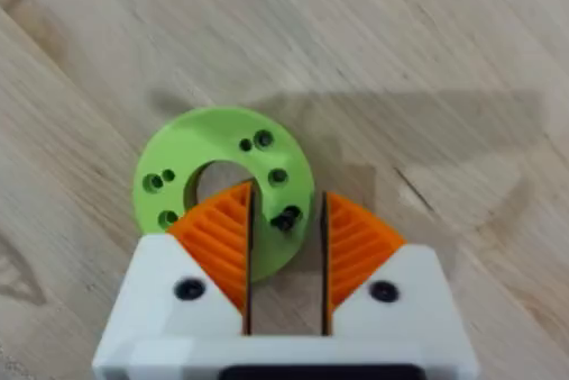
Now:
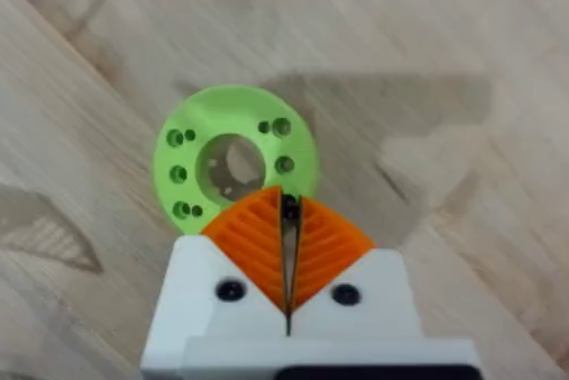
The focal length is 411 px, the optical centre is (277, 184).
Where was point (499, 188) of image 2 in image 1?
[561, 200]
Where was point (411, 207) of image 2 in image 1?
[443, 224]
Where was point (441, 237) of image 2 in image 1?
[484, 265]
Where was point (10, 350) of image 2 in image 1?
out of view
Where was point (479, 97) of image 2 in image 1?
[534, 80]
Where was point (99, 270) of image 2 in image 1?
[41, 300]
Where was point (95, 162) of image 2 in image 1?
[37, 162]
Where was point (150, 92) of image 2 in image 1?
[107, 74]
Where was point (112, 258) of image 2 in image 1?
[58, 285]
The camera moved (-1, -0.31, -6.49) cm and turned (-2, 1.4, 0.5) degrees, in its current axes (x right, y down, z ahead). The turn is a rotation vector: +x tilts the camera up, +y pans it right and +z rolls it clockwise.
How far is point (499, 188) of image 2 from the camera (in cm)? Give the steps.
Match in image 1: (561, 200)
Lens distortion: small
Corrected for the turn = (561, 200) rotated by (2, -1.4, -0.5) degrees = (546, 183)
Shift in x = 546 − 499 = 47 px
Pixels from centre = 546 − 277 = 269 px
Depth = (focal length × move right − pixels from centre × move ahead) / shift = (411 × (-1) − 269 × (-6.49)) / 47 = (-411 − (-1745.81)) / 47 = 1334.81 / 47 = 28.4 cm
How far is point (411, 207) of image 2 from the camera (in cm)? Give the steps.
Match in image 1: (443, 224)
Lens distortion: small
Corrected for the turn = (443, 224) rotated by (2, -1.4, -0.5) degrees = (431, 208)
Shift in x = 431 − 411 = 20 px
Pixels from centre = 431 − 277 = 154 px
Depth = (focal length × move right − pixels from centre × move ahead) / shift = (411 × (-1) − 154 × (-6.49)) / 20 = (-411 − (-999.46)) / 20 = 588.46 / 20 = 29.4 cm
